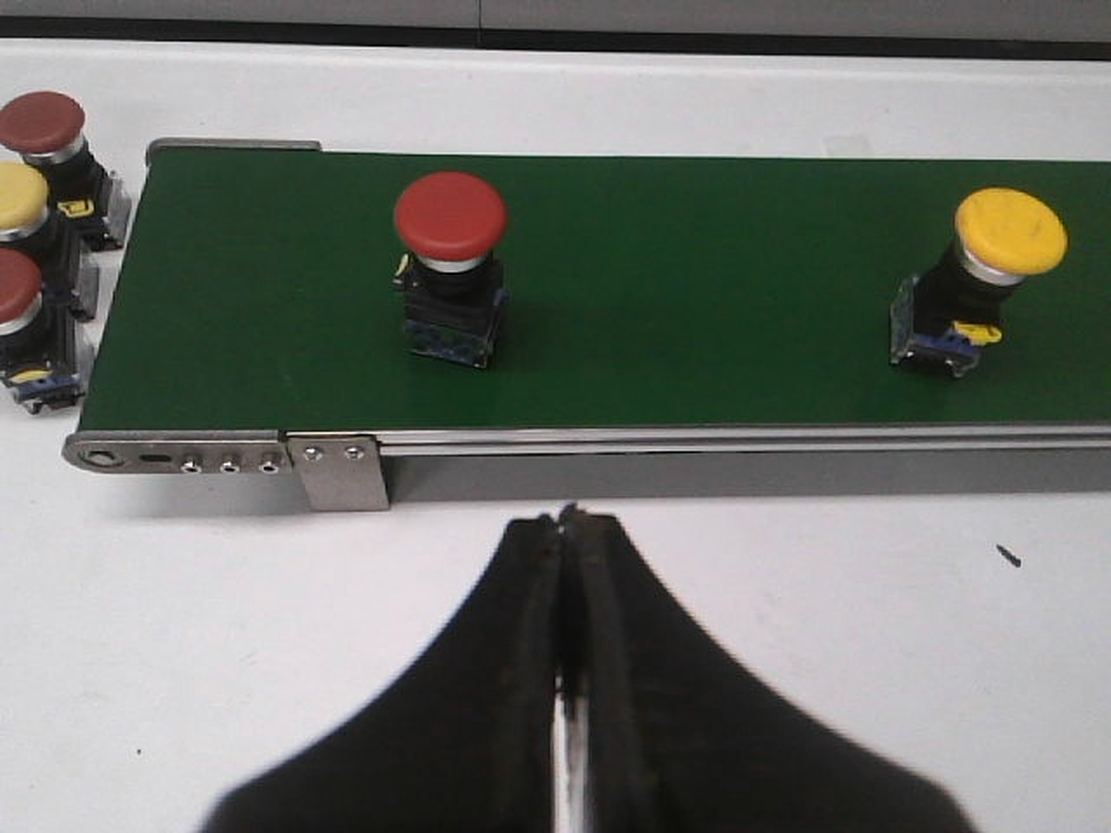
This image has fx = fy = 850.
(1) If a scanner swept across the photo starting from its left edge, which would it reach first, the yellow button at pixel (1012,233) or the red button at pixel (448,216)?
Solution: the red button
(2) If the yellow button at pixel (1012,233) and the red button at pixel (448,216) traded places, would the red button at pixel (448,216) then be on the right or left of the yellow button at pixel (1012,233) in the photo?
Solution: right
